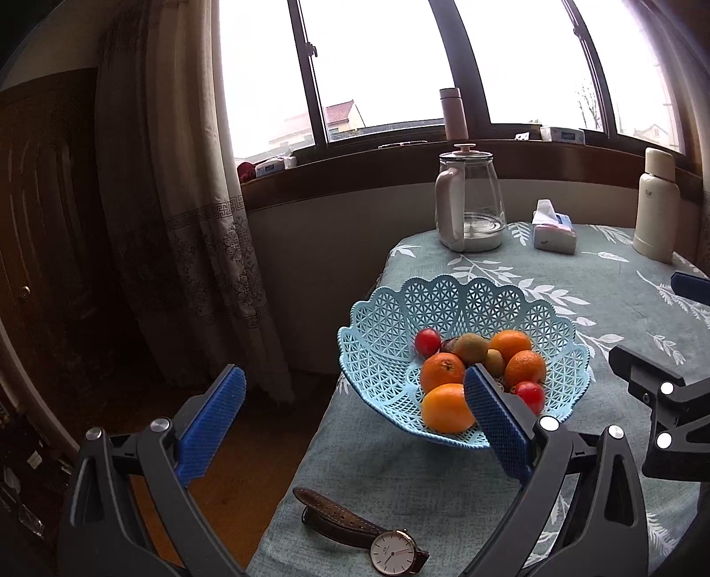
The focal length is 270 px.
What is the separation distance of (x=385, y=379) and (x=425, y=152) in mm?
662

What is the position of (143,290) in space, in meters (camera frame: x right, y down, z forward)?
(-0.988, -0.005, 1.017)

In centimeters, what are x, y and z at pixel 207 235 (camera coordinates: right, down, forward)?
(-51.9, -19.9, 86.8)

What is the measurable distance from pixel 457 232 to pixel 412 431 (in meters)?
0.418

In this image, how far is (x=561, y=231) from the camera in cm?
40.1

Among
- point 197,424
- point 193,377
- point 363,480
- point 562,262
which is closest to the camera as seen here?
point 197,424

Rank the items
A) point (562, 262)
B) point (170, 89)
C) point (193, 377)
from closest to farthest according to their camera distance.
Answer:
point (562, 262) → point (170, 89) → point (193, 377)

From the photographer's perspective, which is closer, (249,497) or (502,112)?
(502,112)

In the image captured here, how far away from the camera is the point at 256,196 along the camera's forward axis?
0.888 m

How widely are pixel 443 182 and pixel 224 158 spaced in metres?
0.721

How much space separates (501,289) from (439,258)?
7.85 inches

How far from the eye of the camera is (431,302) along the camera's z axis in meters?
0.296

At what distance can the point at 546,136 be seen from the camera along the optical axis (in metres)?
0.550

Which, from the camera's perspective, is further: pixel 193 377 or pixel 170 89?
pixel 193 377

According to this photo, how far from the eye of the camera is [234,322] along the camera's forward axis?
101.8cm

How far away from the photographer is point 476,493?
13.1 cm

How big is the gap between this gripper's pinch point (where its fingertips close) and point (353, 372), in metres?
0.067

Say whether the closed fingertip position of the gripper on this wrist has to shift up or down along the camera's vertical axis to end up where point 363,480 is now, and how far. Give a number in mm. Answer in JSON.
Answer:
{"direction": "down", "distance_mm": 100}

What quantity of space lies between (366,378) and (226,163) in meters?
0.860

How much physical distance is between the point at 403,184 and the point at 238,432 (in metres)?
1.163

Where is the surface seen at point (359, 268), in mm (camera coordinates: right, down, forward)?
(22, -73, 896)

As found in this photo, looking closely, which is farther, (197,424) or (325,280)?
(325,280)

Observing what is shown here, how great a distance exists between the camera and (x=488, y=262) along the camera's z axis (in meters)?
0.425

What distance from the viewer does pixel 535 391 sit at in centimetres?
15.3

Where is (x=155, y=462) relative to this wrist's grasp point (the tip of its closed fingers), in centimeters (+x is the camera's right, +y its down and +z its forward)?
(-5.1, 1.0, -8.4)

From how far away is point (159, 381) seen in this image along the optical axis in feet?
4.268

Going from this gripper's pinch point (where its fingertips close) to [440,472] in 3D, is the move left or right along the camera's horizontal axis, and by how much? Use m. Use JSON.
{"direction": "right", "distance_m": 0.062}
